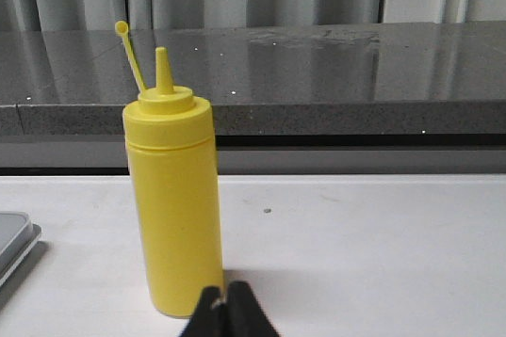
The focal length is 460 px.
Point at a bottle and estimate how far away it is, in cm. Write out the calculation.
Position in the image: (168, 123)
Opposite edges: (130, 172), (216, 161)
Span in the image = √((216 - 130)² + (172 - 161)²) = 87 px
Real span ≈ 6.2 cm
Distance from the camera = focal length × real span / span in the image = 460 × 6.2 / 87 = 32.8 cm
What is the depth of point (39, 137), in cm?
59.9
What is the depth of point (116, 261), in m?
0.443
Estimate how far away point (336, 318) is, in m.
0.364
